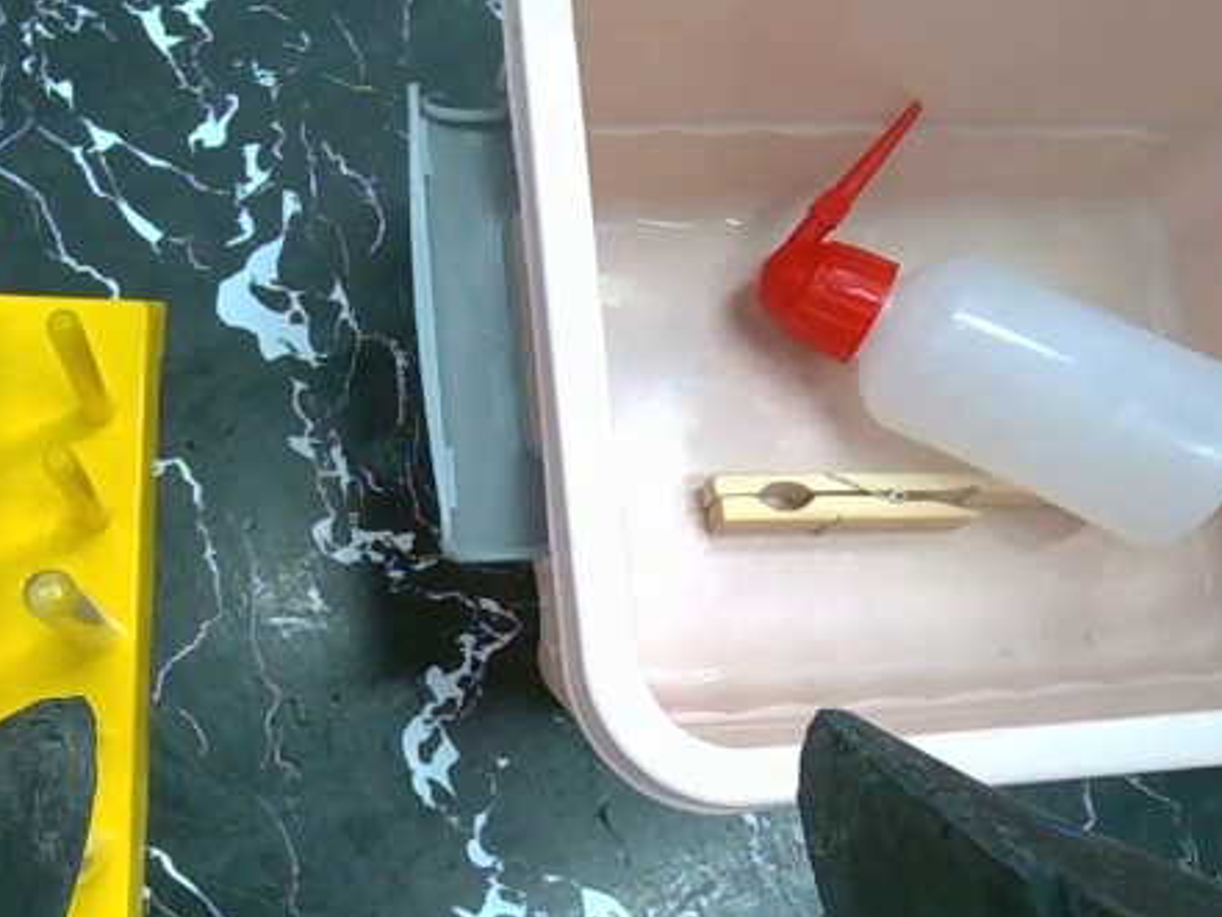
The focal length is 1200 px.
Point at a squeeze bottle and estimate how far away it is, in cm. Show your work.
Location: (1007, 372)
Endpoints: (822, 199), (1206, 516)
Apparent span = √((1206 - 822)² + (516 - 199)²) = 498 px
True span ≈ 15.0 cm
Distance = focal length · true span / apparent span = 1200 · 15.0 / 498 = 36.1 cm
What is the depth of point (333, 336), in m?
0.381
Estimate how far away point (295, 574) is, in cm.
36.8
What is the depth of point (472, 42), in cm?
40.3
